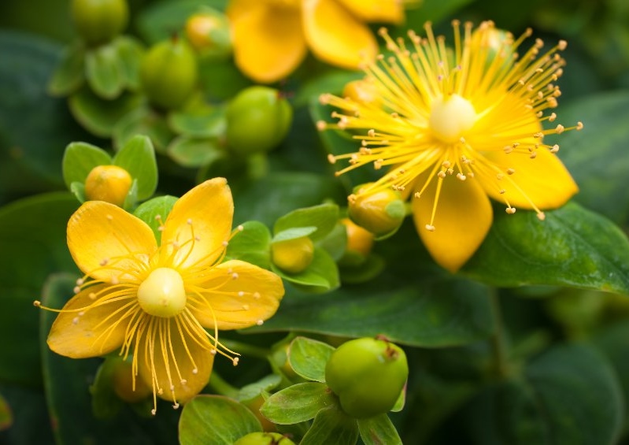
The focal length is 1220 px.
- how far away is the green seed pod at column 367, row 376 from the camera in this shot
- 13.0 cm.
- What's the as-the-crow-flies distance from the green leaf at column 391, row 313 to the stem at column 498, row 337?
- 2.6 cm.
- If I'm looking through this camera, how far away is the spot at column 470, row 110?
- 15.3 cm.
